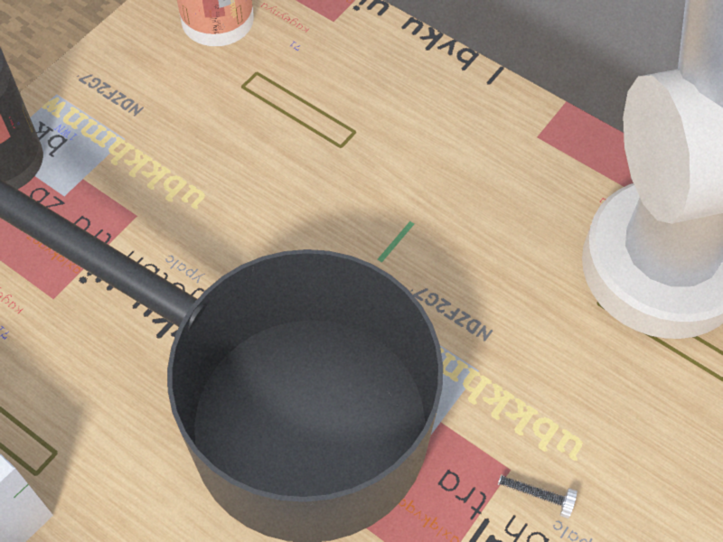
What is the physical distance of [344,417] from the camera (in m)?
0.737

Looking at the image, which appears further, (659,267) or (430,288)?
(430,288)

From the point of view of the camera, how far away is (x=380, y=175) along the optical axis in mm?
843

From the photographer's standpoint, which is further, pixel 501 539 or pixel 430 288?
pixel 430 288

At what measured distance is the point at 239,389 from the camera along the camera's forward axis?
2.448 ft

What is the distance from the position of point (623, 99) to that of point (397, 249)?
56.0 centimetres

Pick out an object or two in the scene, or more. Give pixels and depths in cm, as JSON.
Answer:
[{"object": "bolt", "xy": [543, 494], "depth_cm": 70.2}]

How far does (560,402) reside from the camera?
0.748 meters

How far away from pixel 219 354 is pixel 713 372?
0.352 m

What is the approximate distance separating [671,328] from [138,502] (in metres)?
0.389

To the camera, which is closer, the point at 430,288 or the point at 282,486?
the point at 282,486

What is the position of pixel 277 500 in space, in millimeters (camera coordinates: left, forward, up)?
(48, 615, -133)

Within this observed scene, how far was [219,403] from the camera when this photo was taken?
29.17 inches

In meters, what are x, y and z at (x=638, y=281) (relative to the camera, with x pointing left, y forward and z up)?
(-0.197, 0.758, -0.007)

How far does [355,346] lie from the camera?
30.07 inches

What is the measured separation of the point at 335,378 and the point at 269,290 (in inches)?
3.17

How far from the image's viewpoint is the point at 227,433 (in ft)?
2.395

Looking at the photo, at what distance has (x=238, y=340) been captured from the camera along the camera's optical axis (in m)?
0.758
